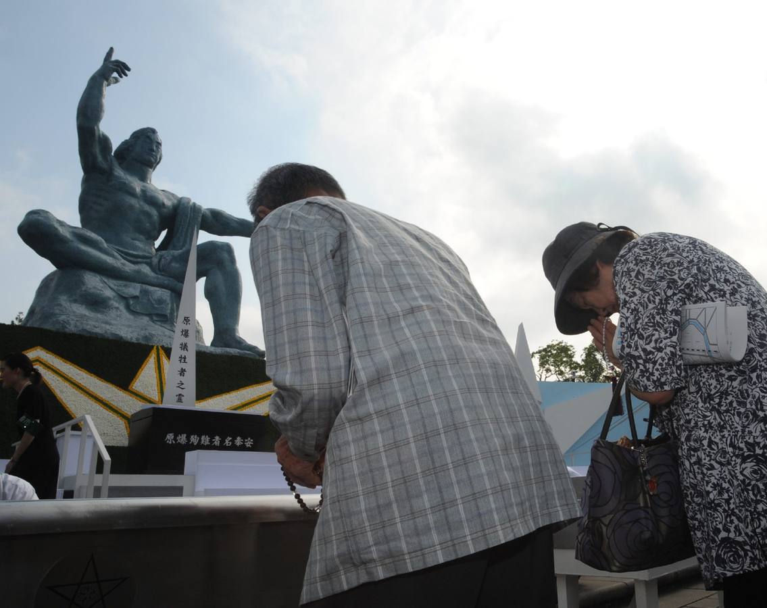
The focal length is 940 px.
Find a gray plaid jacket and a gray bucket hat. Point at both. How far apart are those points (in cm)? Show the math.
Gray plaid jacket: pixel (401, 397), depth ~ 194.9 cm
Gray bucket hat: pixel (567, 265), depth ~ 280.0 cm
Offset in the image plane ~ 60.1 cm
Depth offset = 280.0 - 194.9 = 85.1 cm
Straight-line distance = sqrt(offset in the image plane**2 + depth offset**2) = sqrt(60.1**2 + 85.1**2) = 104.2 cm
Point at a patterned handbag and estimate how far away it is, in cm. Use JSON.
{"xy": [632, 501], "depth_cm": 240.9}
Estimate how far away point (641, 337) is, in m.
2.301
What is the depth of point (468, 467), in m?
1.918
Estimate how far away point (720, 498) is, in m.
2.221
